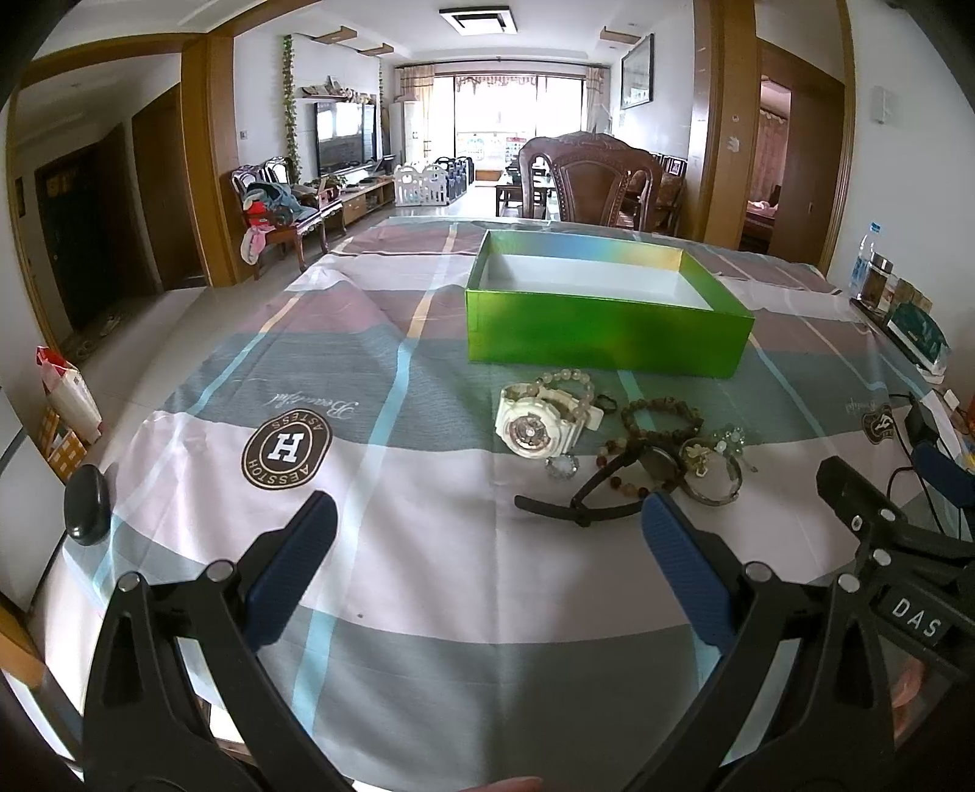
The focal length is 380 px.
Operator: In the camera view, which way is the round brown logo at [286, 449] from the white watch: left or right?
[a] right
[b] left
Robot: [b]
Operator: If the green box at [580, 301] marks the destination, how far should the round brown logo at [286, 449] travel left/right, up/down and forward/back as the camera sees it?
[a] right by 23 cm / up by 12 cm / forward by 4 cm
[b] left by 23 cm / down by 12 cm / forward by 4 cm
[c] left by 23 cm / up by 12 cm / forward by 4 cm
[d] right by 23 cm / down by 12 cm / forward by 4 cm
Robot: [a]
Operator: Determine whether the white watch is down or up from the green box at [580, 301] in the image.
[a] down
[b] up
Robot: [a]
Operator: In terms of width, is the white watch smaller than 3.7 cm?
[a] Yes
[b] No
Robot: [b]
